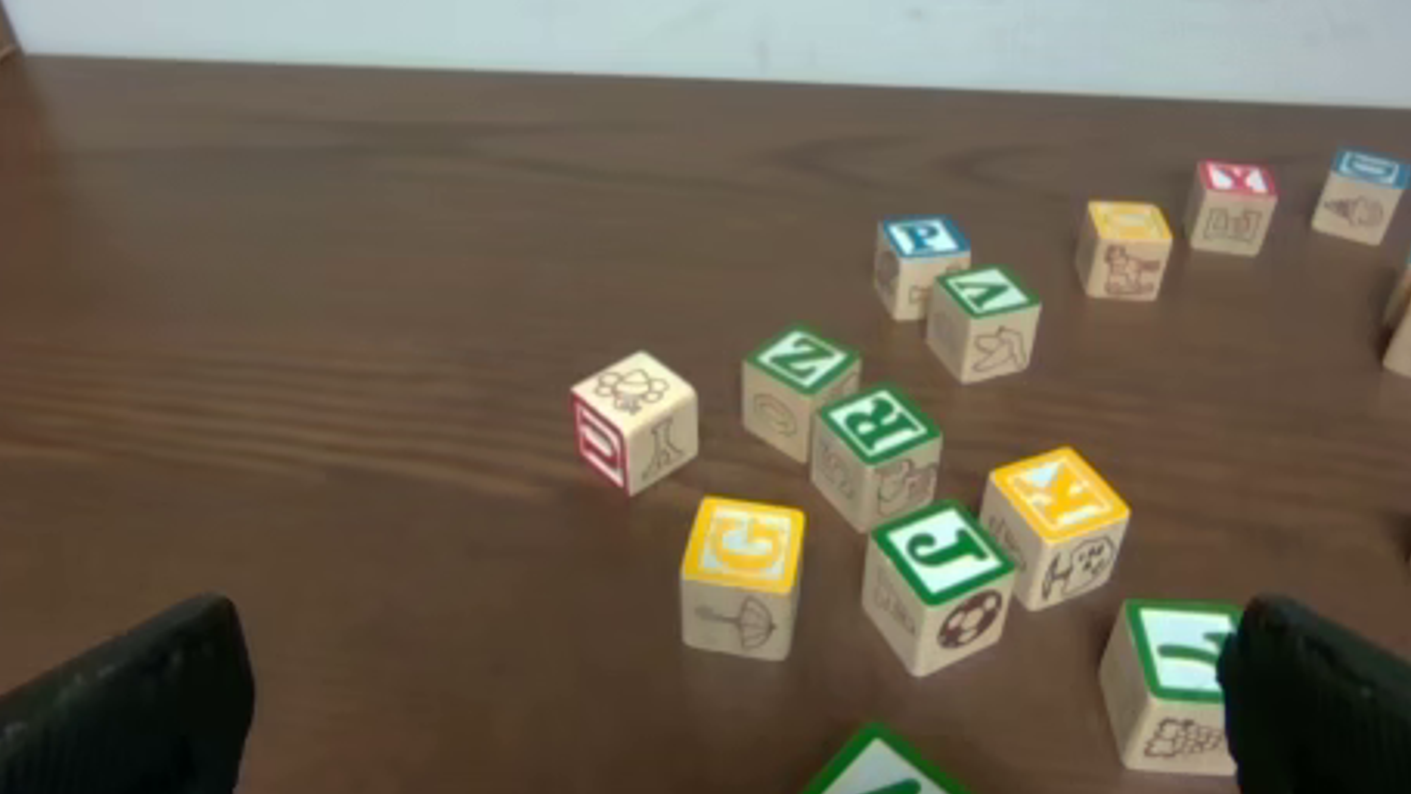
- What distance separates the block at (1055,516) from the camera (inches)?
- 11.1 inches
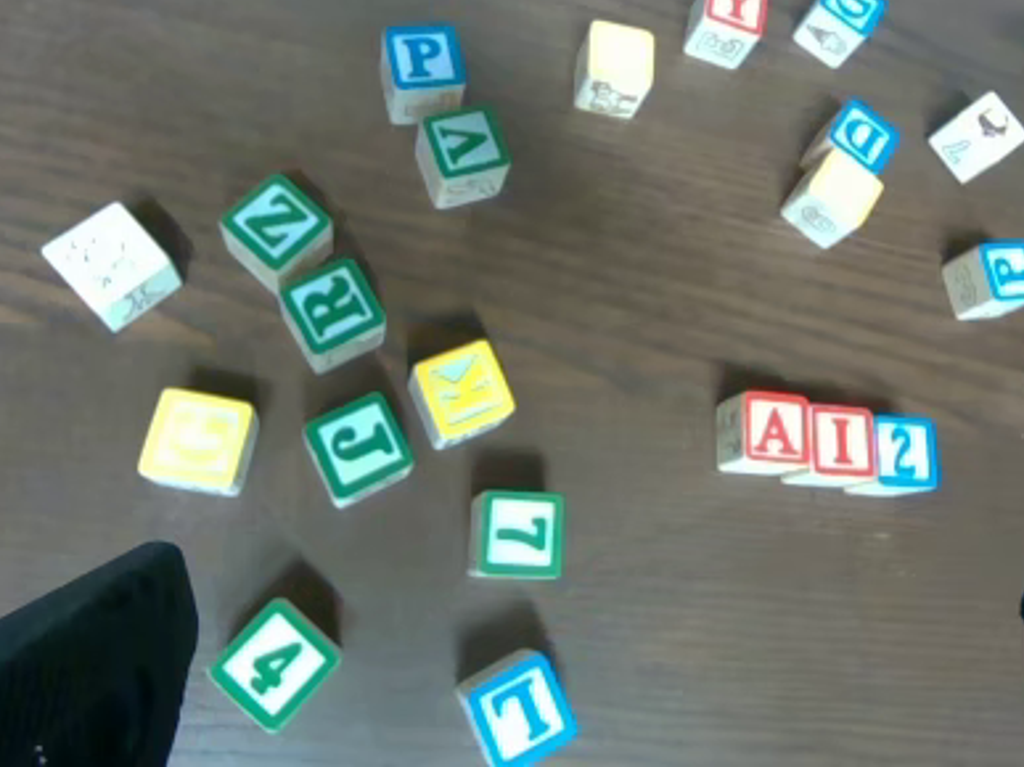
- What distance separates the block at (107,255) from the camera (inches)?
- 11.8 inches
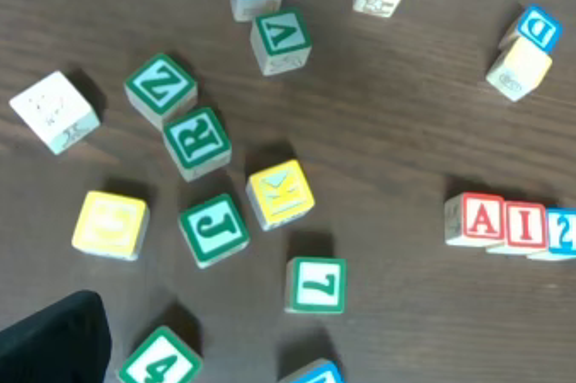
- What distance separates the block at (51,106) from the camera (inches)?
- 11.7 inches
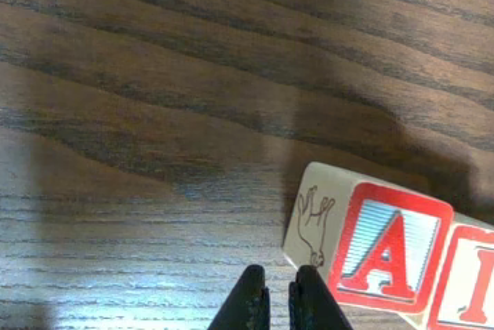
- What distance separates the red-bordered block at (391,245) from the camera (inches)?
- 4.2 inches
